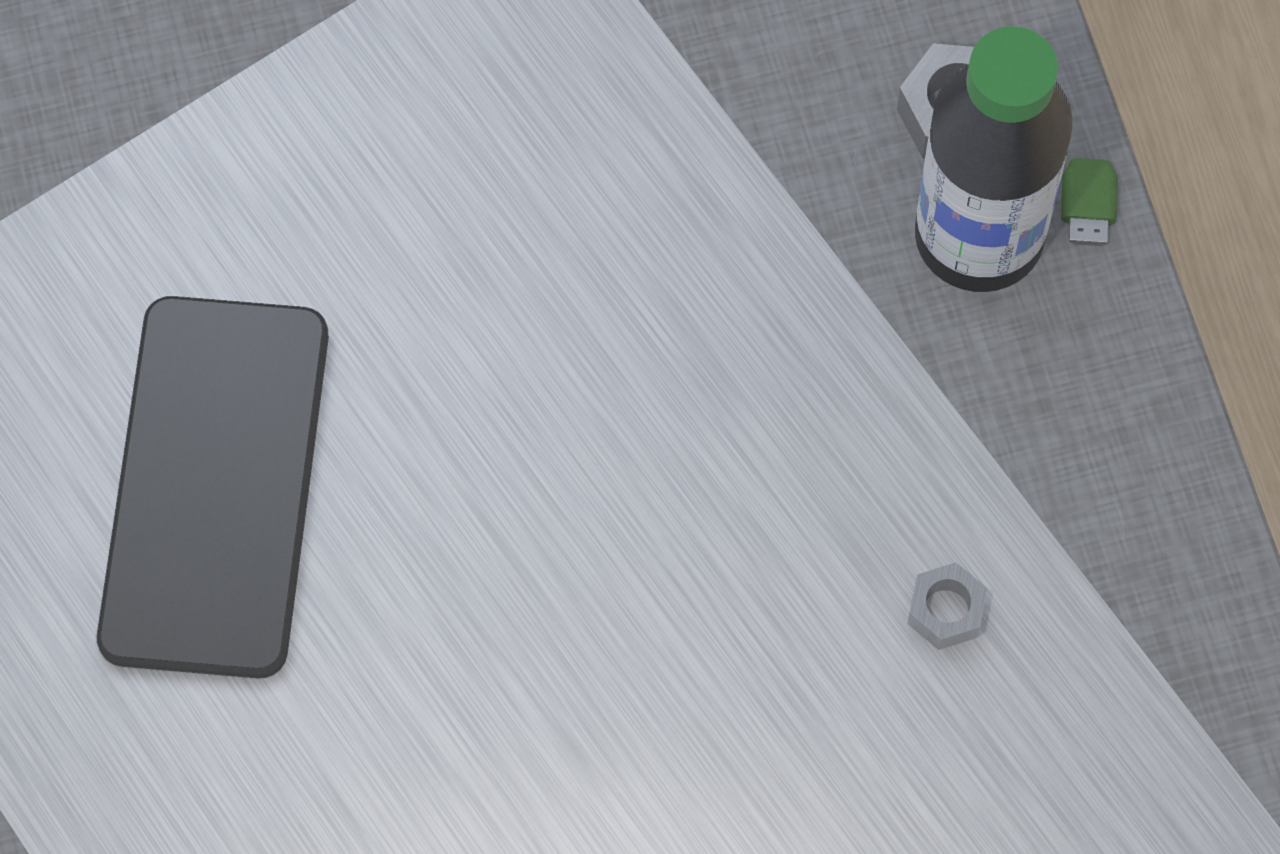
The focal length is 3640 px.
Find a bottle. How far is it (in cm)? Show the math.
Pixel: (993, 163)
Endpoints: (927, 145), (1061, 172)
Size in pixels = sqrt((1061 - 927)**2 + (172 - 145)**2) = 137 px
Real size ~ 4.8 cm
Depth = focal length * real size / size in pixels = 3640 * 4.8 / 137 = 127.5 cm
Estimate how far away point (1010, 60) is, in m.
1.233
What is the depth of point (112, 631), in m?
1.308
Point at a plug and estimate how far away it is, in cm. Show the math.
Pixel: (1089, 200)
Endpoints: (1087, 244), (1091, 159)
Size in pixels = sqrt((1091 - 1087)**2 + (244 - 159)**2) = 85 px
Real size ~ 3.3 cm
Depth = focal length * real size / size in pixels = 3640 * 3.3 / 85 = 141.3 cm
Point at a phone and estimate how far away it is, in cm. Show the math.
Pixel: (213, 487)
Endpoints: (188, 671), (236, 301)
Size in pixels = sqrt((236 - 188)**2 + (671 - 301)**2) = 373 px
Real size ~ 14.2 cm
Depth = focal length * real size / size in pixels = 3640 * 14.2 / 373 = 138.6 cm
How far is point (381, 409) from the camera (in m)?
1.345
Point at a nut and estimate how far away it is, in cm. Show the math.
Pixel: (958, 585)
Endpoints: (938, 649), (956, 563)
Size in pixels = sqrt((956 - 938)**2 + (649 - 563)**2) = 88 px
Real size ~ 3.2 cm
Depth = focal length * real size / size in pixels = 3640 * 3.2 / 88 = 132.4 cm
